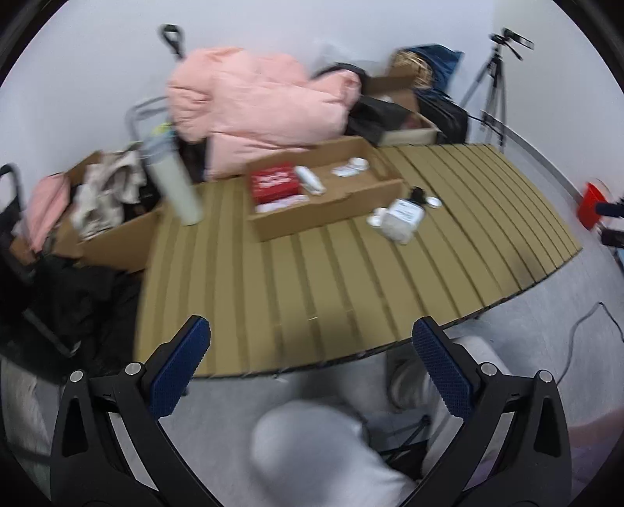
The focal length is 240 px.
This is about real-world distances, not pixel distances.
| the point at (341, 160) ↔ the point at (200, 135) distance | 0.445 metres |
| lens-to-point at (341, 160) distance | 0.606 metres |
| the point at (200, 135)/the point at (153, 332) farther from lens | the point at (200, 135) |
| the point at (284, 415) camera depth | 0.246 metres |
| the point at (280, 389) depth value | 0.707 metres |
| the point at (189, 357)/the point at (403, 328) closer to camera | the point at (189, 357) |
